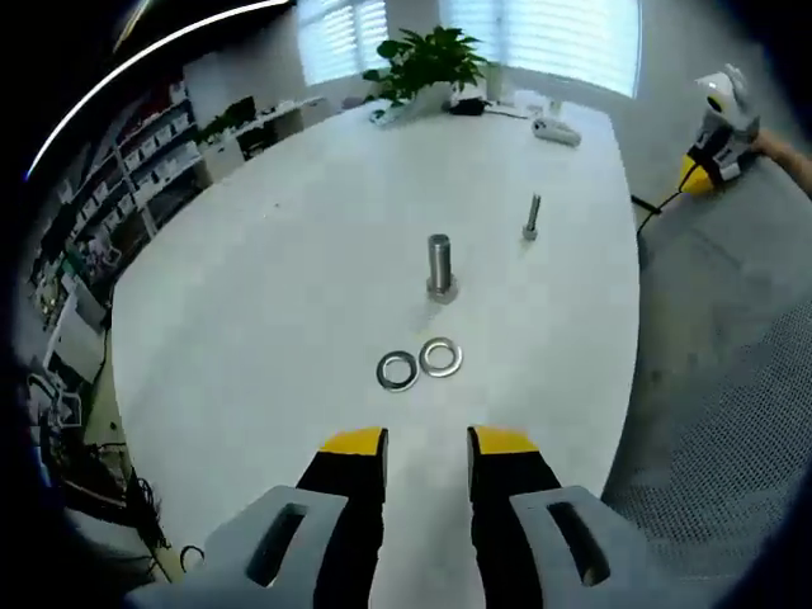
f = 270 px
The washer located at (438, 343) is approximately 38 millimetres in width.
